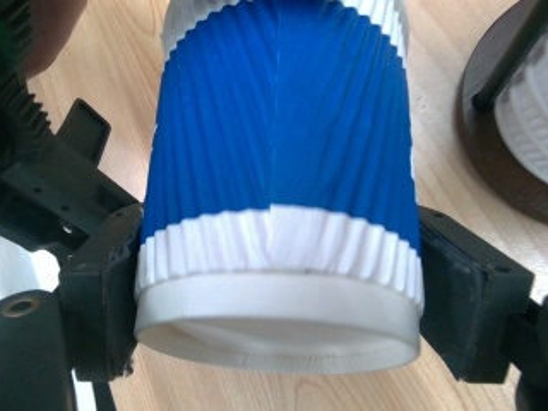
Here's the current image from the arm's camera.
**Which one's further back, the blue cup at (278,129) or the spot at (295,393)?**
the spot at (295,393)

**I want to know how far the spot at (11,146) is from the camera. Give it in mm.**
104 mm

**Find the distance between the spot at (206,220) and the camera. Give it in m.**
0.062 m

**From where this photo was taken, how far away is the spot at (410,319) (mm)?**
68 mm

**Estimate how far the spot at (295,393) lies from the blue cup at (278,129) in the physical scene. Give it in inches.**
5.7 in

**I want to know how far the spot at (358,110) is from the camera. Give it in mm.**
70 mm

